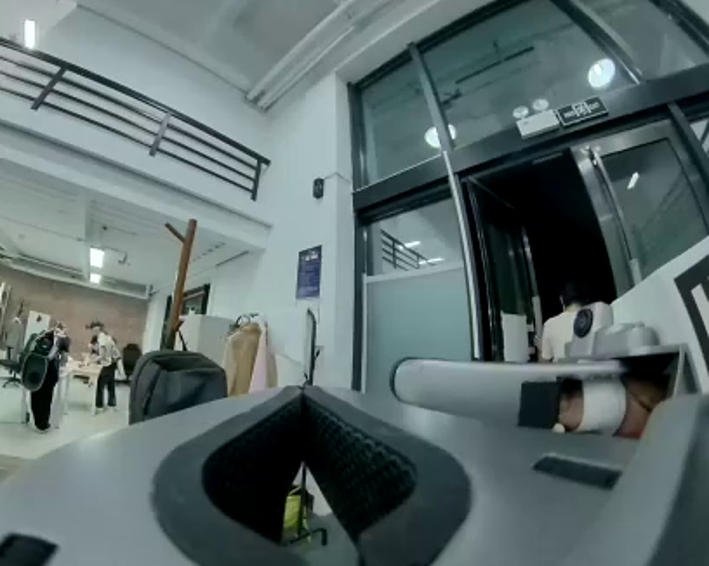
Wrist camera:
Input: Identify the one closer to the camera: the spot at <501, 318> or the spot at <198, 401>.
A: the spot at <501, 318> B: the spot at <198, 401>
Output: B
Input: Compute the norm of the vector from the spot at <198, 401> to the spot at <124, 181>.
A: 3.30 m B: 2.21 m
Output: B
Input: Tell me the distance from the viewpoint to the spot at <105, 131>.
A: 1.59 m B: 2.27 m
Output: A
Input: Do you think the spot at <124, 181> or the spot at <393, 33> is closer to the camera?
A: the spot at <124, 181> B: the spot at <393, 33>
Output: A
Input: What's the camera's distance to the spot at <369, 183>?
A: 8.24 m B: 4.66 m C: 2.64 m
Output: C
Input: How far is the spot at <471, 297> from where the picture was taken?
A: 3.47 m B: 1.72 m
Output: B
